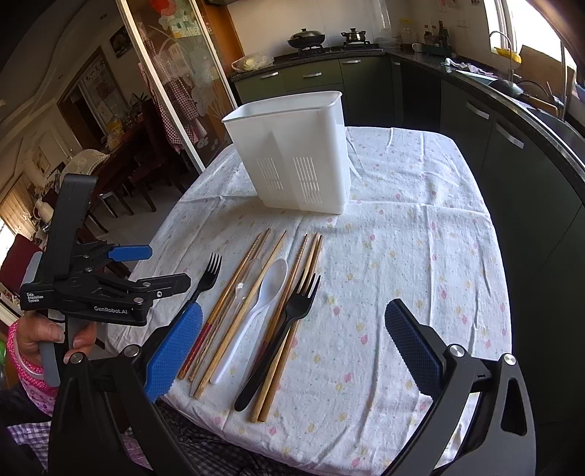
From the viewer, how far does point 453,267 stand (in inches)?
8.36

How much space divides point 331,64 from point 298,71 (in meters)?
0.263

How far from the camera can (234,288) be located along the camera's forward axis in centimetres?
27.6

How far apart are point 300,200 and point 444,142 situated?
0.352 m

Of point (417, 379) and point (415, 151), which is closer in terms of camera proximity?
point (417, 379)

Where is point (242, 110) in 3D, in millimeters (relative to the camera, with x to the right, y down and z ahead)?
(-67, -183, 271)

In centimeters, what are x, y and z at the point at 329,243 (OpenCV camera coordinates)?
(5.0, 0.2, 28.3)

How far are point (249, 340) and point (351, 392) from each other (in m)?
0.122

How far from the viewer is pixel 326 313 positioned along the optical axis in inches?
8.93

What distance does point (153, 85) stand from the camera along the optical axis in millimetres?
760

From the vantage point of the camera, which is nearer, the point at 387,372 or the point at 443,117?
the point at 387,372

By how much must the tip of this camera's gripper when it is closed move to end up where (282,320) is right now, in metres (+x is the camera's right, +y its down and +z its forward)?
(-0.010, 0.048, 0.105)

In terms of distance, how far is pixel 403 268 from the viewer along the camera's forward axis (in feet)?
0.766

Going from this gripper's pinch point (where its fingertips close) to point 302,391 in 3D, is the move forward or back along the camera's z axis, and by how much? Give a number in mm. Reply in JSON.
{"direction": "forward", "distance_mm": 52}

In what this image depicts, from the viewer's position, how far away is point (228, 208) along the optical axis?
1.264ft

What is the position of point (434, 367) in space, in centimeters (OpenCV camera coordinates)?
(5.1, 4.4, 5.8)

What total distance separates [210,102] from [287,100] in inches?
55.37

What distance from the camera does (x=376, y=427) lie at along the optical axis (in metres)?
0.140

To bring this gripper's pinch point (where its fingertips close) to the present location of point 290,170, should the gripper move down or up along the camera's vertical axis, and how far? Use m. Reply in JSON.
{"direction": "up", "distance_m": 0.125}

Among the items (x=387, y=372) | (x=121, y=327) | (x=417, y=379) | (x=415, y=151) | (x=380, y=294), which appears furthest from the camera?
(x=415, y=151)

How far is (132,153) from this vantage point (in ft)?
5.124

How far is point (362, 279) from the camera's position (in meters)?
0.241

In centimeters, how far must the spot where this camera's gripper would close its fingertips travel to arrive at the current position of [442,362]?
8.9

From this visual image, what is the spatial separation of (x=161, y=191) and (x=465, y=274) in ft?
8.583

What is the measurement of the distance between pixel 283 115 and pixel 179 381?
1.062ft

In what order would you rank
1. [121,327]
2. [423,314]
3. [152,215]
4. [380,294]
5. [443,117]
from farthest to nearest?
[152,215] > [443,117] > [121,327] > [380,294] > [423,314]

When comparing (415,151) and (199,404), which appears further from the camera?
(415,151)
